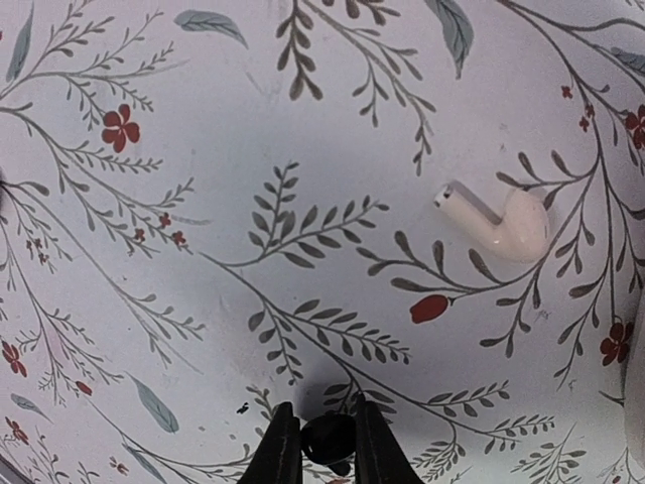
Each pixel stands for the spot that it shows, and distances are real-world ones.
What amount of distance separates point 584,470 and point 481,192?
0.14 meters

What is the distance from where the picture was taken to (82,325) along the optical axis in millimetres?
98

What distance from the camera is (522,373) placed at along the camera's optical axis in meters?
0.09

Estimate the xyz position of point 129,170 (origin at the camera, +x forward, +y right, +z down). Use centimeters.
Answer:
(8.7, -5.6, -2.0)

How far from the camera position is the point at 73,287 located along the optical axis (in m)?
0.10

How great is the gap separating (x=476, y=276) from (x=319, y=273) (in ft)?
0.14

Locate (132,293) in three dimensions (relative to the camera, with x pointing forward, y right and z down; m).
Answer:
(0.094, -0.059, 0.017)

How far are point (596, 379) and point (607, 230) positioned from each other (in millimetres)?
57

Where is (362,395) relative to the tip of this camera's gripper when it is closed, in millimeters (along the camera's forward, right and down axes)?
(2, 10, -6)

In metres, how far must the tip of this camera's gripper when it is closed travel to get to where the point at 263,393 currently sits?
0.02

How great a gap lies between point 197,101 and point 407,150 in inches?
2.22

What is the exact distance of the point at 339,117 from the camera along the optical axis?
81 millimetres

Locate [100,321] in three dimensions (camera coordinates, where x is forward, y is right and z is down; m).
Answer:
(0.097, -0.075, 0.027)

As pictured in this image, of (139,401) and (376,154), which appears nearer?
(376,154)

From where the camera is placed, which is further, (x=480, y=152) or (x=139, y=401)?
(x=139, y=401)

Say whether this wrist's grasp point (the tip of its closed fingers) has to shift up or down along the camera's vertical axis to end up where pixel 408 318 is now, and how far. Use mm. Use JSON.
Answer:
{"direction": "up", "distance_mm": 31}

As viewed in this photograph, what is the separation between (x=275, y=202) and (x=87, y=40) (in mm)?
84

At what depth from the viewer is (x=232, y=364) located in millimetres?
96

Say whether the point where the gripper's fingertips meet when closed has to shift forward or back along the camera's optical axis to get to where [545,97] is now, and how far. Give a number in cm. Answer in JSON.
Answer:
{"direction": "back", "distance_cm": 1.7}

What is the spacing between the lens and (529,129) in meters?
0.08

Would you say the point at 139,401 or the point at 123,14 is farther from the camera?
the point at 139,401

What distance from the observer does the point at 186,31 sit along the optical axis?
0.256ft

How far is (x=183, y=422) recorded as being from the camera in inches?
4.06

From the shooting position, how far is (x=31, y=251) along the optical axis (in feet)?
0.31

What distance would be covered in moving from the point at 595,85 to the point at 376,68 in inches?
2.70
